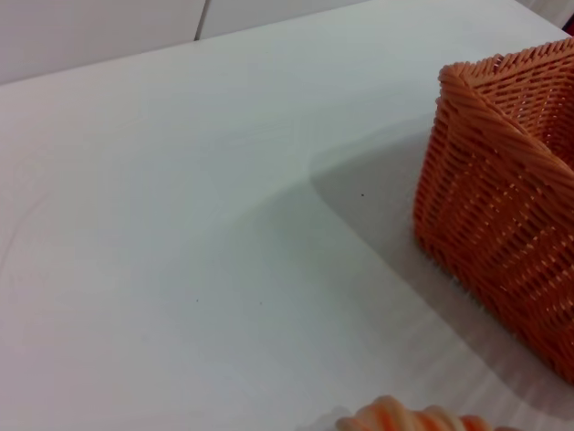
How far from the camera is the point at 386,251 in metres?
0.316

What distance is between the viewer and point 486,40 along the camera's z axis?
643 mm

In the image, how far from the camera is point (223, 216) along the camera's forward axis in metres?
0.286

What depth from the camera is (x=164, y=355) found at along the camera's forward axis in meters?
0.220

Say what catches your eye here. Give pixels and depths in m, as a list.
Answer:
- bread (406,419): 0.227 m
- basket (506,233): 0.270 m

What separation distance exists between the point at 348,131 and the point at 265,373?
208 mm

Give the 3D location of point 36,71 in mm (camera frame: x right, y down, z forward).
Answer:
(-136, -79, 305)

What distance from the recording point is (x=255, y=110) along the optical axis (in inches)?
14.41

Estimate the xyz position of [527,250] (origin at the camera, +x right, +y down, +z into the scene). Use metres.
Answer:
(0.113, 0.017, 0.265)

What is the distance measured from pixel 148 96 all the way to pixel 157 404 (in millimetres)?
193

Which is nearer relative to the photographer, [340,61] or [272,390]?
[272,390]

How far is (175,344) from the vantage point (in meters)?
0.225

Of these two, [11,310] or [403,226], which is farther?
[403,226]

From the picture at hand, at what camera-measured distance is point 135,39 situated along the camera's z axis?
0.348 meters

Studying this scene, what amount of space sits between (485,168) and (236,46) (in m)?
0.226

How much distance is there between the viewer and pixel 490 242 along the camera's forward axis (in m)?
0.280

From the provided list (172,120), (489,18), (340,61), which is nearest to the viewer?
(172,120)

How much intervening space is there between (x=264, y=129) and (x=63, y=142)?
124mm
